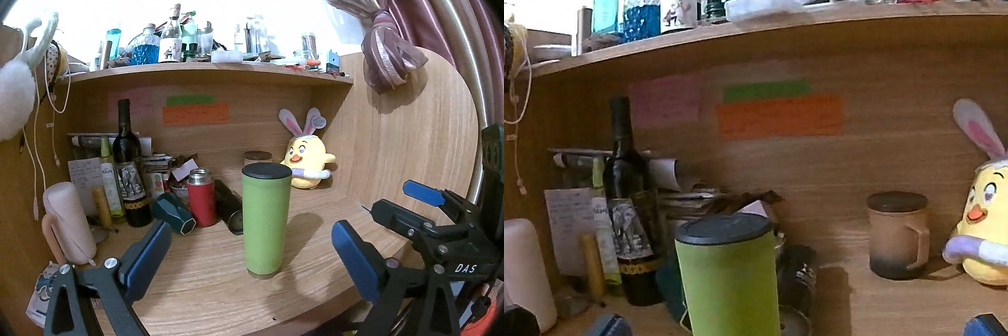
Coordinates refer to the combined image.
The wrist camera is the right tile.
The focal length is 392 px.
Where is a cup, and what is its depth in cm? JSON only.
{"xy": [737, 332], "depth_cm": 24.3}
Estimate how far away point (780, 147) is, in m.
0.642
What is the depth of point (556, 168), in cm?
57.9
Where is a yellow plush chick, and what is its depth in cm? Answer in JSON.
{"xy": [1004, 231], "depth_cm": 44.9}
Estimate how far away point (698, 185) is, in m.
0.652
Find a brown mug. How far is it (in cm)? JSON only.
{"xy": [897, 234], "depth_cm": 54.1}
